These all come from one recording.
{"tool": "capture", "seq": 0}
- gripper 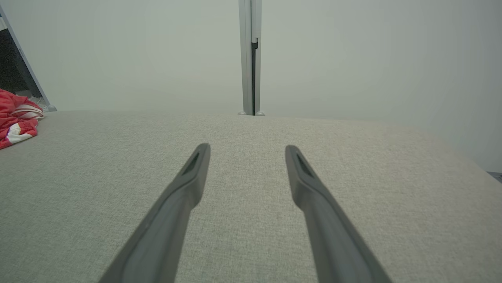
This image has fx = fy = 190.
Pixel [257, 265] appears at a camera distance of 17.0 cm.
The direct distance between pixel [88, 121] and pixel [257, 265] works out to 50.1 cm.
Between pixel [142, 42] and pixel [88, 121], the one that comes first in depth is pixel [88, 121].
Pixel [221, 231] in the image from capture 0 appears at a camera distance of 19.4 cm.
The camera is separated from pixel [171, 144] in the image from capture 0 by 32.7 cm.
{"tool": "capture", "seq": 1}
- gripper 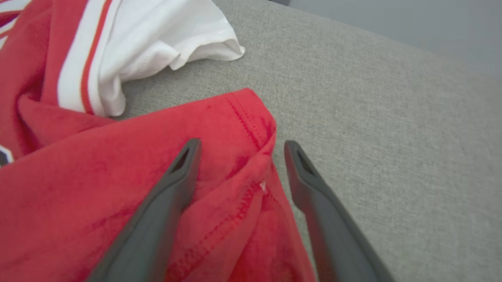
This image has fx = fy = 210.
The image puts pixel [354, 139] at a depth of 14.0 cm.
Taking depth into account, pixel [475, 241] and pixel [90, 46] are 24.6 cm apart.
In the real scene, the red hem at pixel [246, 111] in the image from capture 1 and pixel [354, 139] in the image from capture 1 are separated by 7.3 cm, point to point.
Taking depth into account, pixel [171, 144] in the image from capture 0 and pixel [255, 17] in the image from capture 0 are 48.9 cm apart.
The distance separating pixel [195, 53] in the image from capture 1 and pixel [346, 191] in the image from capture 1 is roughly 12.4 cm.
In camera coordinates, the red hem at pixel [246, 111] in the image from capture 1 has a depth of 12.7 cm.
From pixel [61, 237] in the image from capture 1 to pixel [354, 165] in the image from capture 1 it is 15.0 cm.
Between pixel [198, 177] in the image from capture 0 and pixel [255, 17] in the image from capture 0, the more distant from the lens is pixel [255, 17] in the image from capture 0.
